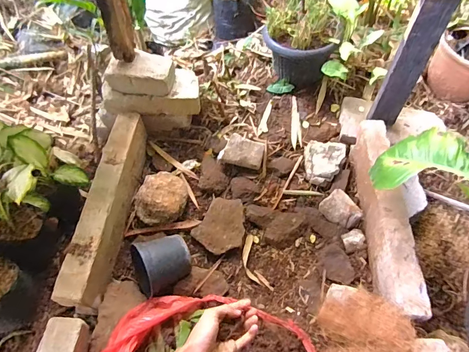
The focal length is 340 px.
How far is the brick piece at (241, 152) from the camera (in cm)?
115.7
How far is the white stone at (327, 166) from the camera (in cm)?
115.2
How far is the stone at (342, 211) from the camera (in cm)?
103.8
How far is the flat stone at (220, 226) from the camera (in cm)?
103.4
